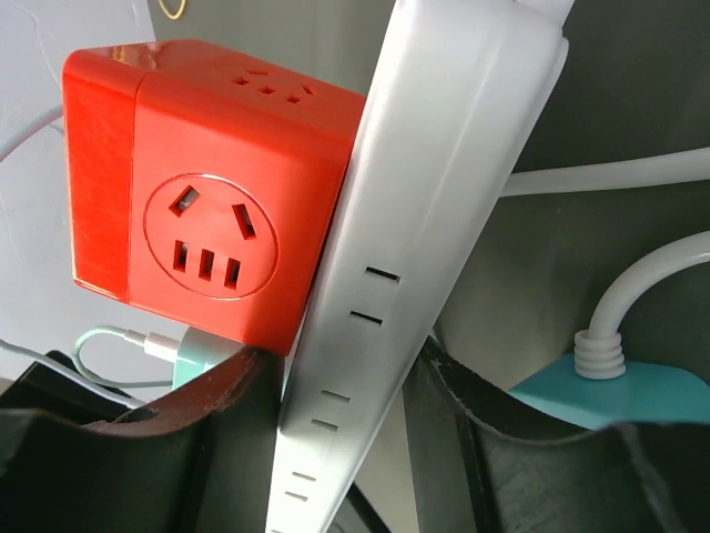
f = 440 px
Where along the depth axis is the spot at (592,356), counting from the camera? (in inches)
Around 5.0 inches
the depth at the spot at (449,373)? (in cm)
Around 10.0 centimeters
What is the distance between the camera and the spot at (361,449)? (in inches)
Around 5.0 inches
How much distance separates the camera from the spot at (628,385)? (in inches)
Around 4.7 inches
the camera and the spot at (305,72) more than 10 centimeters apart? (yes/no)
Yes
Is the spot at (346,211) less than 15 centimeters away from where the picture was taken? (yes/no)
Yes
